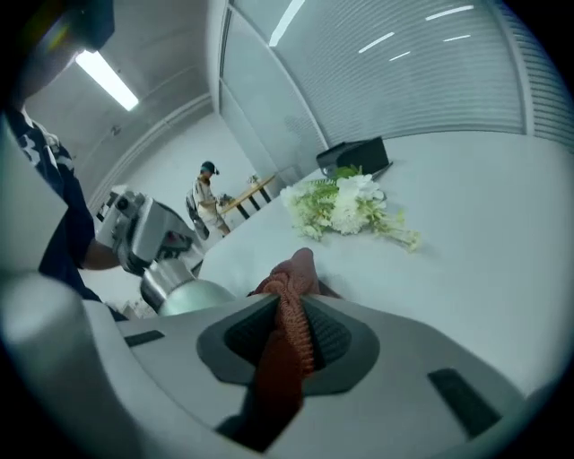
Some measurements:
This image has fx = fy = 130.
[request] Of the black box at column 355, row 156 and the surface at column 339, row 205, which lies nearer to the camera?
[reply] Should be the surface at column 339, row 205.
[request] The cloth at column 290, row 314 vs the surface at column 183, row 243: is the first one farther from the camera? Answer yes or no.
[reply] No
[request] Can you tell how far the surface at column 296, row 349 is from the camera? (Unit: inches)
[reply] I'd say 3.0in.
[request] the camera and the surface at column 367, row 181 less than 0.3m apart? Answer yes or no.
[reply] Yes
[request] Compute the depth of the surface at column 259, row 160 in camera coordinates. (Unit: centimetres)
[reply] 219.1cm from the camera.
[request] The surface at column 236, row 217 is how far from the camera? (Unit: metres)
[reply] 2.745m.
